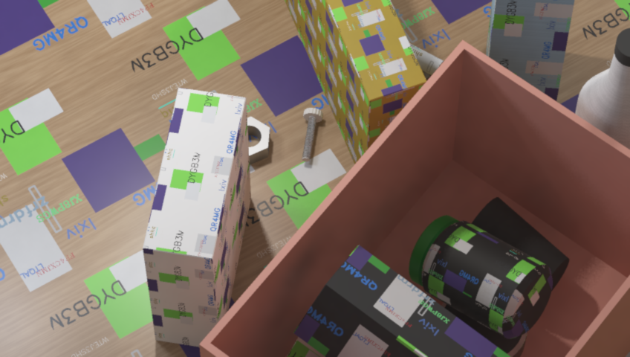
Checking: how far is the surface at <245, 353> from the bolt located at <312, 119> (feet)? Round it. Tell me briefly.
distance from the surface at <245, 353> to the bolt located at <312, 119> is roughly 1ft

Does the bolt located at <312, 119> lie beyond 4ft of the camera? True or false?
true

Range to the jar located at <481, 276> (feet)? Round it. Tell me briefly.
The jar located at <481, 276> has a depth from the camera of 7ft.

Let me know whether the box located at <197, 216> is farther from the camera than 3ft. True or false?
true

